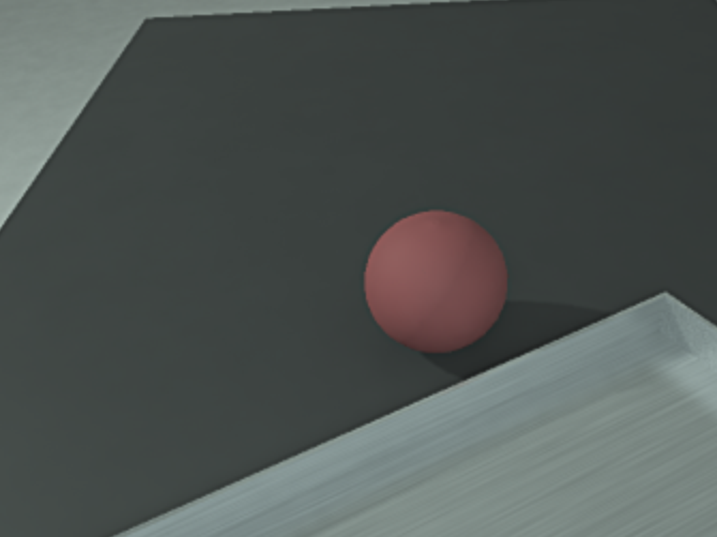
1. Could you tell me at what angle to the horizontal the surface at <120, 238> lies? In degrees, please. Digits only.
0
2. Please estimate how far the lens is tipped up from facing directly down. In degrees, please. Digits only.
54
